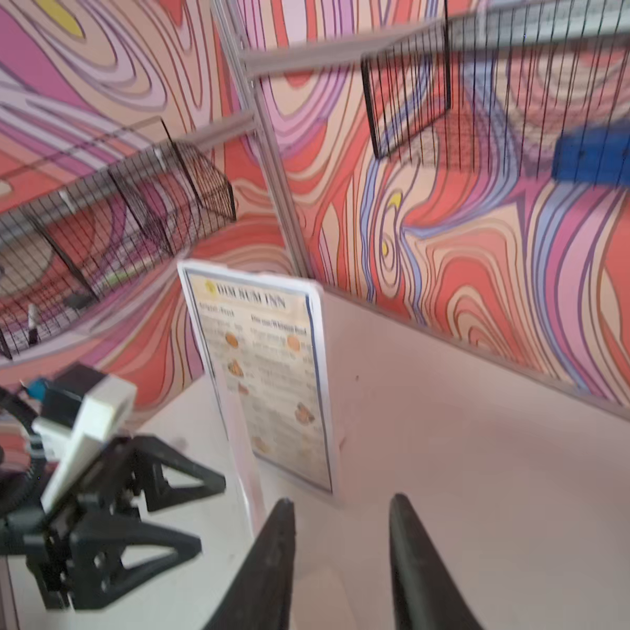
**How far from the tips of my gripper is the small menu, in mm? Return JSON.**
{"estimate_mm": 354}

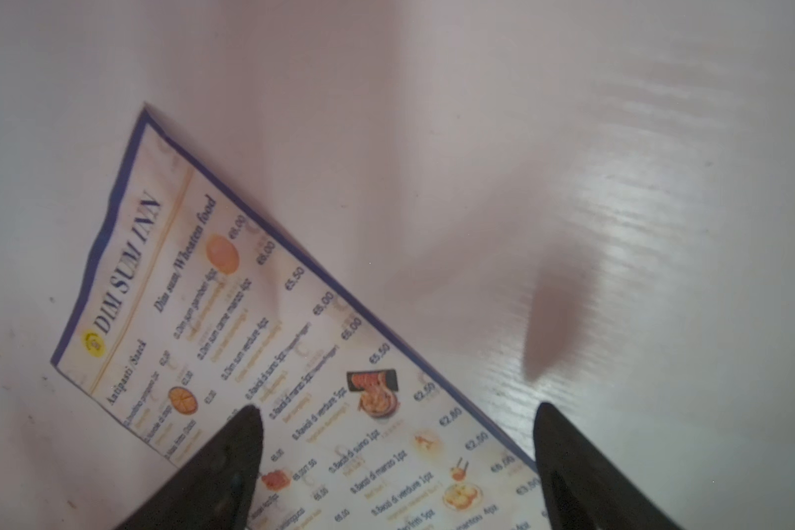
**How far from the tips of my gripper is the small menu, in mm? Return JSON.**
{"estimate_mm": 87}

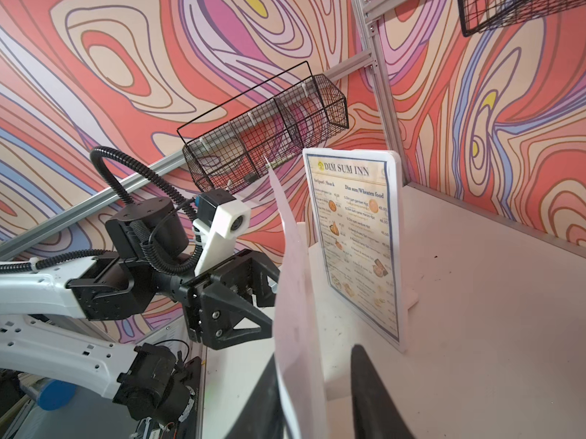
**How far from the tips of my gripper is the small menu, in mm? Return JSON.**
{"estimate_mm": 316}

